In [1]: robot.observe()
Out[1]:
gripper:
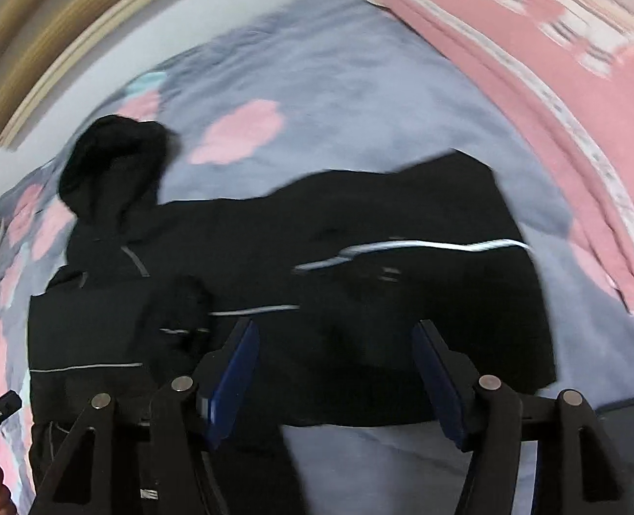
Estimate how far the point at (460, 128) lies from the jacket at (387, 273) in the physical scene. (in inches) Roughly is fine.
approx 7 inches
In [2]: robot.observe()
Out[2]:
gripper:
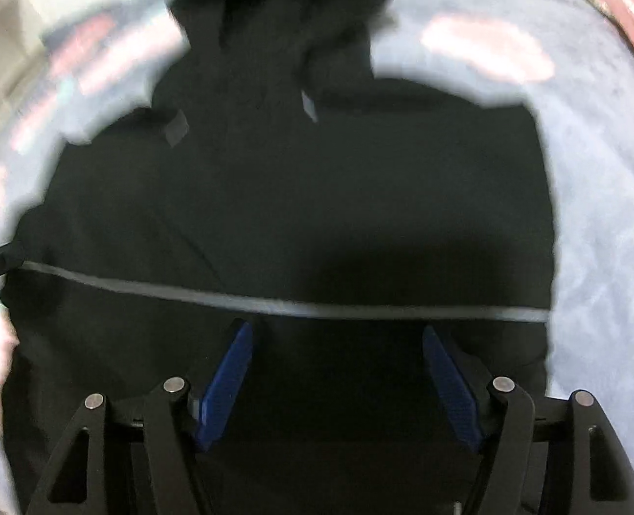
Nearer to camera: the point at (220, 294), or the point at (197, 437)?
The point at (197, 437), I think.
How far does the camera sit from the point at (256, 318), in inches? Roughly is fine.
Depth: 7 inches.
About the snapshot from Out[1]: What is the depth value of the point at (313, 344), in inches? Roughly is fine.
It's 9 inches away.
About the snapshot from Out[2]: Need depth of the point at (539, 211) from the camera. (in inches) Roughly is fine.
6 inches from the camera.
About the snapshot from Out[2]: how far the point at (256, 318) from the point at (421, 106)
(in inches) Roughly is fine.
Close to 7 inches.
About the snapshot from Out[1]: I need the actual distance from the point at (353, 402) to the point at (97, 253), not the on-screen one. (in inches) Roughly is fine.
approx 16 inches
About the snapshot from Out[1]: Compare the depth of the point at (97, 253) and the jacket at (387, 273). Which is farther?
The point at (97, 253).
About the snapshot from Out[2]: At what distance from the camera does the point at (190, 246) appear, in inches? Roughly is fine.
The camera is 8 inches from the point at (190, 246).
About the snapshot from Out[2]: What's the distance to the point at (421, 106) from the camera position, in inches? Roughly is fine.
Maybe 8 inches.
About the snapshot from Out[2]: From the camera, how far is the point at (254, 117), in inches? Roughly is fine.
I'd say 8 inches.
